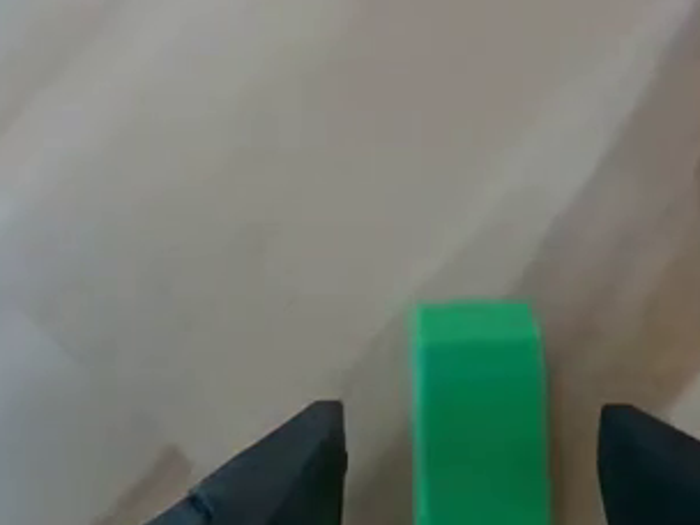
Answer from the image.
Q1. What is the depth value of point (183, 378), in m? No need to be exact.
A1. approximately 0.11 meters

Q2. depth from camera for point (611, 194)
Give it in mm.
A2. approximately 120 millimeters

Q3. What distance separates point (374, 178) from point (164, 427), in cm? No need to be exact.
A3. approximately 5 centimeters

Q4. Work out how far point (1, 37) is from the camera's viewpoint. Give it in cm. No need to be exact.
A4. approximately 12 centimeters

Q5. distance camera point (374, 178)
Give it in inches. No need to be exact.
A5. approximately 5 inches

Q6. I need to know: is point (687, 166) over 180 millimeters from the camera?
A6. no

